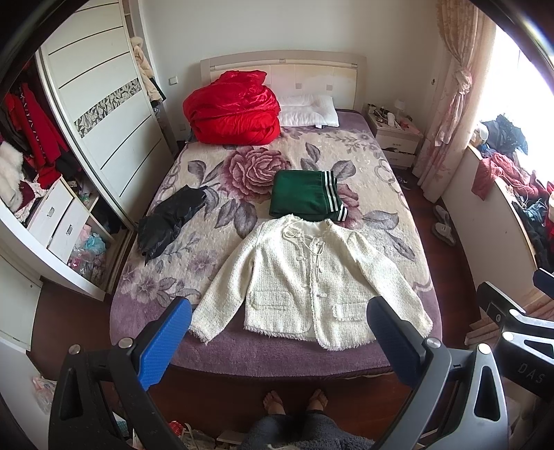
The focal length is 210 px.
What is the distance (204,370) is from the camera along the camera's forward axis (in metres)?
0.53

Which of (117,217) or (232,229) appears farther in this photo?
(117,217)

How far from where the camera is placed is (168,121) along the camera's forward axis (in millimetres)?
1689

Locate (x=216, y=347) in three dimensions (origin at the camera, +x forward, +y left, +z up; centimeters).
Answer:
(57.1, 17.9, -35.5)

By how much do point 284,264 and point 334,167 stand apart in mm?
591

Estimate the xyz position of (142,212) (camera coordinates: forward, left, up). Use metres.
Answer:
(1.476, 1.073, 0.166)

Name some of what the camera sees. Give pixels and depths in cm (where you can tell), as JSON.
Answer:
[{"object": "red quilt", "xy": [235, 107], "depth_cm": 99.9}, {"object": "nightstand", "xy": [395, 138], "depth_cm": 128.1}, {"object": "bed", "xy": [277, 357], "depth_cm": 54.0}, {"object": "open wardrobe", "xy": [52, 194]}, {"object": "crumpled black garment", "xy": [170, 222], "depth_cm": 83.2}, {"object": "cream tweed jacket", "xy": [312, 280], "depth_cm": 66.0}]

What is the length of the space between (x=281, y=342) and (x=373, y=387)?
606mm

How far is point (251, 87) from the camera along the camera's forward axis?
1.00 meters

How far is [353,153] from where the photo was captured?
105.8 centimetres

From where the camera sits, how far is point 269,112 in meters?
1.08

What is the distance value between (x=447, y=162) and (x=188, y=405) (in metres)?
2.05

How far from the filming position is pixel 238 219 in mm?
873

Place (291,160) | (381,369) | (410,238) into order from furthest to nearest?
(291,160) > (410,238) > (381,369)

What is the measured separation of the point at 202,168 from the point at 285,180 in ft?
1.67

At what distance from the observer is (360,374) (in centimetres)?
49.7

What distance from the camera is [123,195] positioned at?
1230 mm

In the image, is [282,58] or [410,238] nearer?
[410,238]
